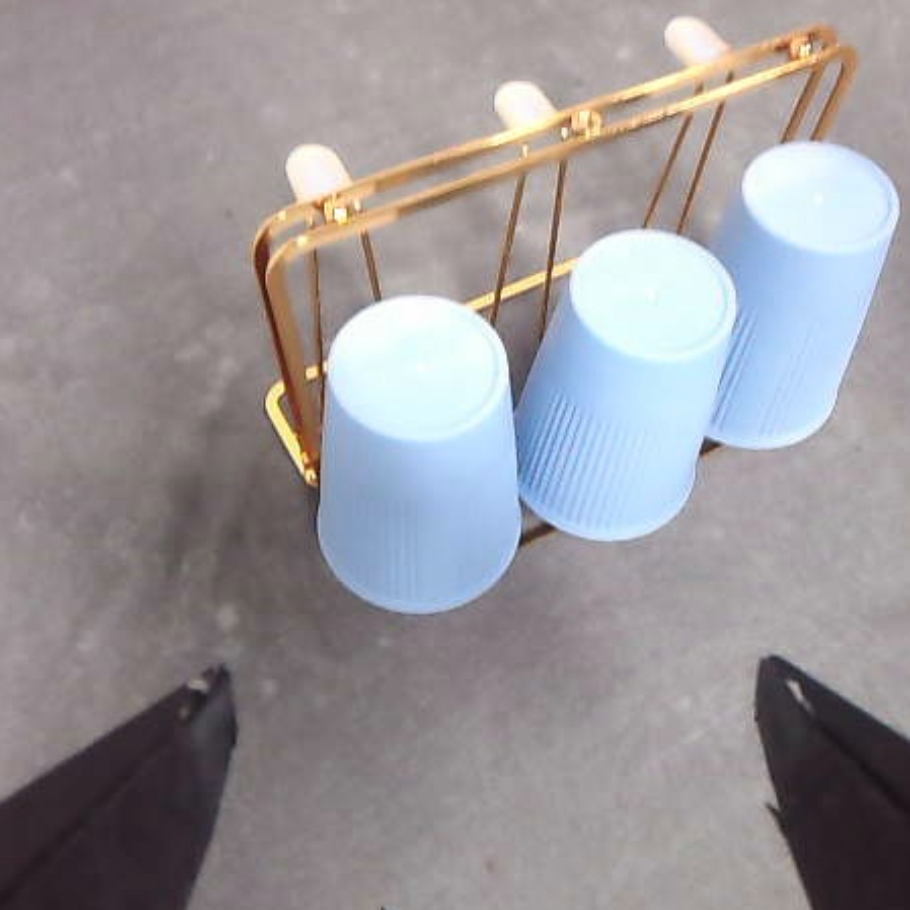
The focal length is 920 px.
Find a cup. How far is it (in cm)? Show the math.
Location: (422, 517)
Edges: (323, 455), (513, 455)
Span in the image = 513 - 323 = 190 px
True span ≈ 6.1 cm
Depth = focal length · true span / span in the image = 920 · 6.1 / 190 = 29.5 cm
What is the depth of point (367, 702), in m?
0.39
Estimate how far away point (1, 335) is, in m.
0.45
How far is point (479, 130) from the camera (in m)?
0.54
